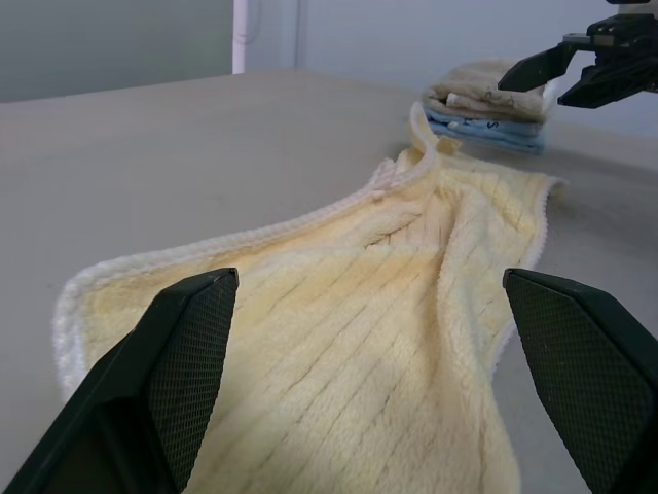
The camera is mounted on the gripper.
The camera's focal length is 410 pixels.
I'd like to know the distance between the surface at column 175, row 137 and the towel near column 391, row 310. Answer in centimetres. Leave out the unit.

31.5

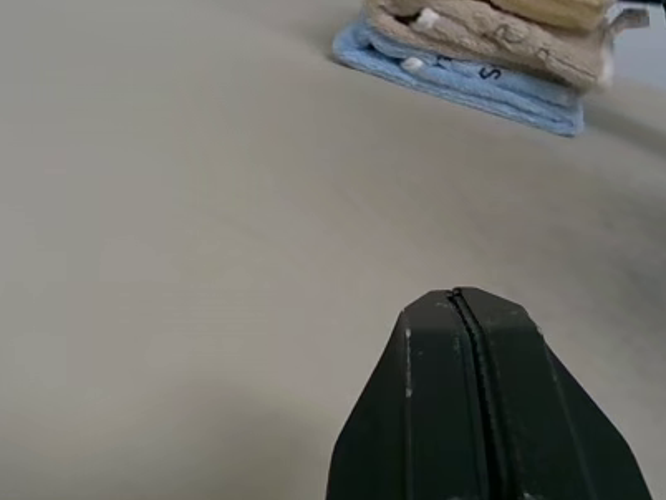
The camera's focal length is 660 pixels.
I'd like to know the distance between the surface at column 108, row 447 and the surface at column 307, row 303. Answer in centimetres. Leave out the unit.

7.1

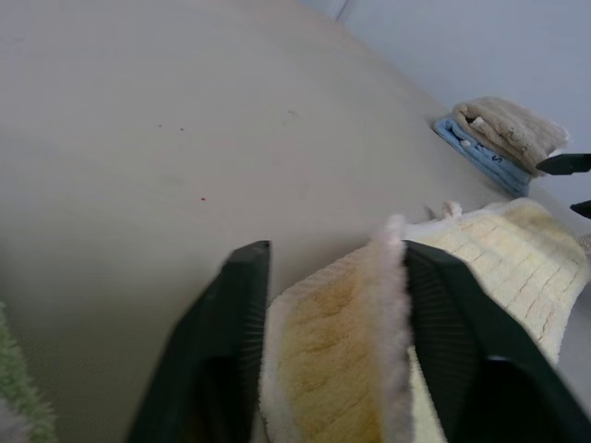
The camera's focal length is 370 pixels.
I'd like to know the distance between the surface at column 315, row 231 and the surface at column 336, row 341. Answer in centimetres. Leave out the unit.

7.6

